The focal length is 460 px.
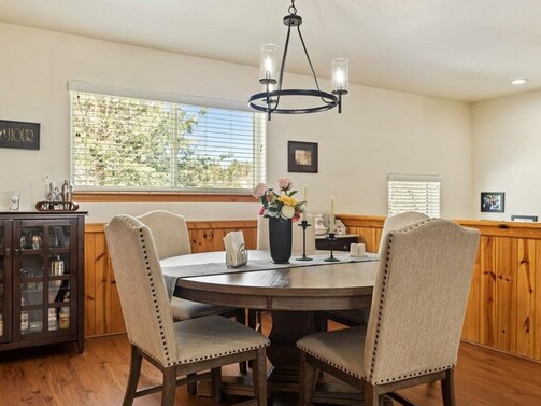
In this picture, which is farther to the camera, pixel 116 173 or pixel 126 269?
pixel 116 173

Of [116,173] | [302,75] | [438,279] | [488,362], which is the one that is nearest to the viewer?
[438,279]

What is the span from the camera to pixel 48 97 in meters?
3.54

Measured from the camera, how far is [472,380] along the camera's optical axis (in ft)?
9.13

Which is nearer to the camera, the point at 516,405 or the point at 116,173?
the point at 516,405

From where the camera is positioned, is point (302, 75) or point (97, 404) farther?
point (302, 75)

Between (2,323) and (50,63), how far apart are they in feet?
6.39

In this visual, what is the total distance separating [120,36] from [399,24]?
2158mm

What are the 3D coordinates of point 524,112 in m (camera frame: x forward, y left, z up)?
(5.47, -3.06, 1.09)

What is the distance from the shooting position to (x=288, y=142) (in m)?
4.69

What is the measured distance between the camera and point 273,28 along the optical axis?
343 cm

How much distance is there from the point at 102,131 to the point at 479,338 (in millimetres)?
3370

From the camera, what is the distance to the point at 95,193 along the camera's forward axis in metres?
3.71

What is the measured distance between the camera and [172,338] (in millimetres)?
1859

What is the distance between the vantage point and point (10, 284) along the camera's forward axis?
3.09 m

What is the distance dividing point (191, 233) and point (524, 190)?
4032 millimetres

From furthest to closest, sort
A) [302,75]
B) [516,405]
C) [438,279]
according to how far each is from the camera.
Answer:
[302,75] → [516,405] → [438,279]

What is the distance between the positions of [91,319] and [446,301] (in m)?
2.89

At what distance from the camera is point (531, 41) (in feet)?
12.1

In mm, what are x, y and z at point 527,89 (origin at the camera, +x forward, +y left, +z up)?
(5339, -3024, 1330)

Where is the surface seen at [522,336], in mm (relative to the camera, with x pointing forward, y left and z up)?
(3160, -1733, -918)

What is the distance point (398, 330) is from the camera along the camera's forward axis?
66.9 inches

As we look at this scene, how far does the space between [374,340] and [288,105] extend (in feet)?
10.9
